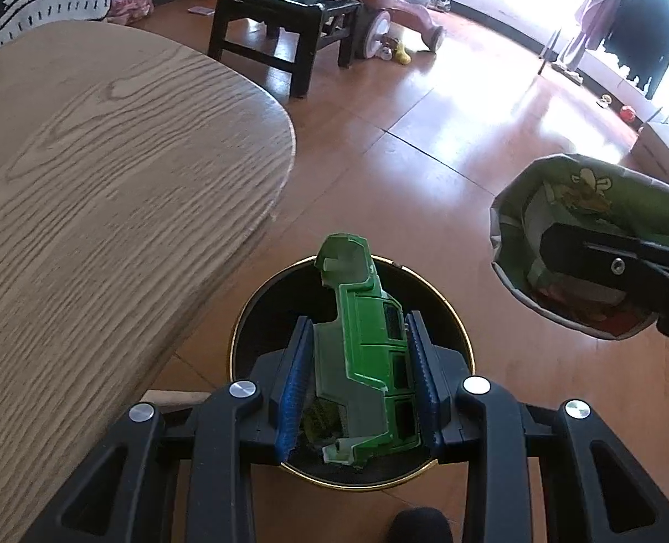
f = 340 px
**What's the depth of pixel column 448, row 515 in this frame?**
The camera is 0.452 metres from pixel column 448, row 515.

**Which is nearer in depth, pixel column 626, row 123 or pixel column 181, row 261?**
Closer: pixel column 181, row 261

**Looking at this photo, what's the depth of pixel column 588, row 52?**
About 1.783 metres from the camera.

